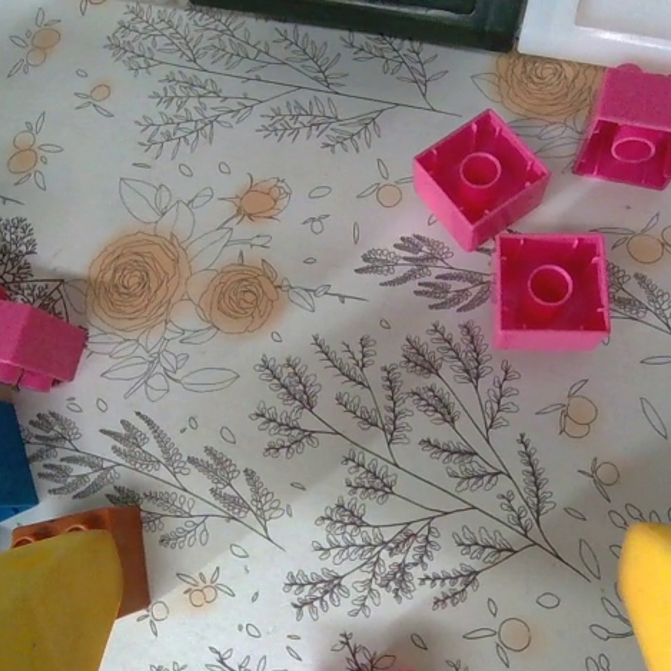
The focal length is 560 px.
Is a small leftward camera yaw a good way to centre the pink lego at (478, 179)?
no
To make the centring error on the pink lego at (478, 179) worse, should the camera be rotated left or right?
left
